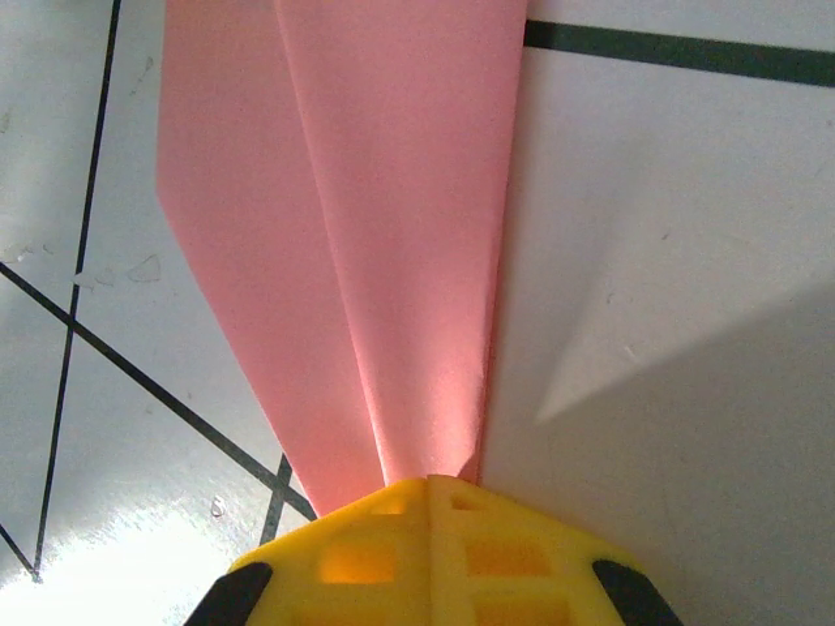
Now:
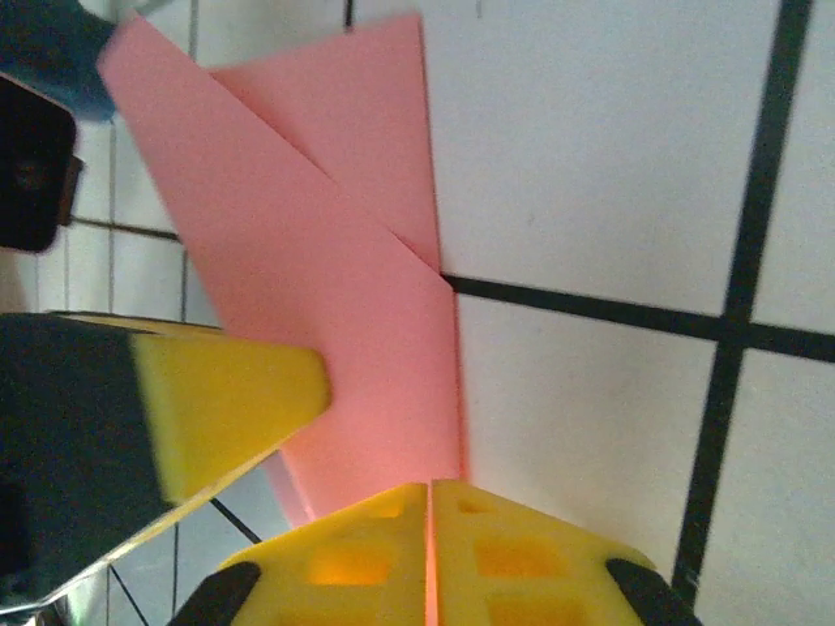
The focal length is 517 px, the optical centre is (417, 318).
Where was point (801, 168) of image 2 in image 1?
out of view
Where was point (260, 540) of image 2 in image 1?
[205, 423]
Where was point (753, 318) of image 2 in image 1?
out of view
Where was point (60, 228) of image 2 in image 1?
out of view
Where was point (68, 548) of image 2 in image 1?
out of view
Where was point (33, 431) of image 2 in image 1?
out of view
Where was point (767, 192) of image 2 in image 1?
out of view
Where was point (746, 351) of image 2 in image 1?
out of view
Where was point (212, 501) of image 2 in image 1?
[126, 369]
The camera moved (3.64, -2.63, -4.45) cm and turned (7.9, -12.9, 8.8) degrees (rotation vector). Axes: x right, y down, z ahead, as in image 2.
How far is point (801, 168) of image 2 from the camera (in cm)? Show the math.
Match in image 1: out of view, so can't triangulate
Depth by eye ≈ 6.9 cm
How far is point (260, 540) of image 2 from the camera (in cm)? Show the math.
Match in image 1: (205, 423)
Lens distortion: small
With the camera's turn undone = (205, 423) rotated by (-7.9, 12.9, -8.8) degrees = (349, 513)
Disparity in x = 349 - 260 = 89 px
Pixels from centre = 349 - 417 = -68 px
Depth = (focal length * move right - pixels from centre * move ahead) / disparity = (517 * 3.64 - (-68) * (-4.45)) / 89 = (1881.88 - 302.6) / 89 = 1579.28 / 89 = 17.7 cm
